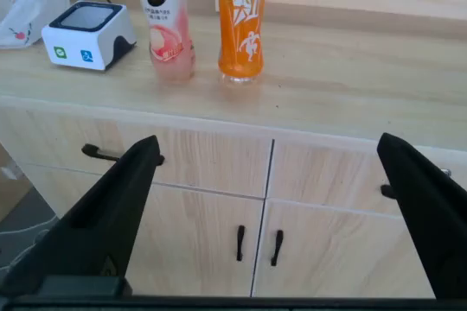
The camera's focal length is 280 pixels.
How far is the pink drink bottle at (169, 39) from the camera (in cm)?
38.2
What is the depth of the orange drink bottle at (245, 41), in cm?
38.9
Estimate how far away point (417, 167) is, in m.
0.100
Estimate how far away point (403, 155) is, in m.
0.106
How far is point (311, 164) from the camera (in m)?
0.397
